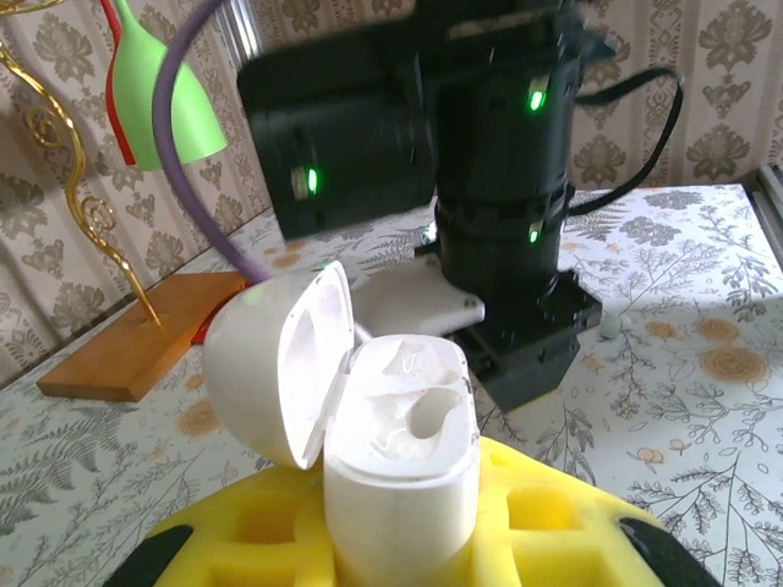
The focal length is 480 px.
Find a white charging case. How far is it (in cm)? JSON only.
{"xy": [398, 471], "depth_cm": 5.4}
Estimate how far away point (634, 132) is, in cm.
63.3
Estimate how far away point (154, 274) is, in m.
0.671
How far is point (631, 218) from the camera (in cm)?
54.6
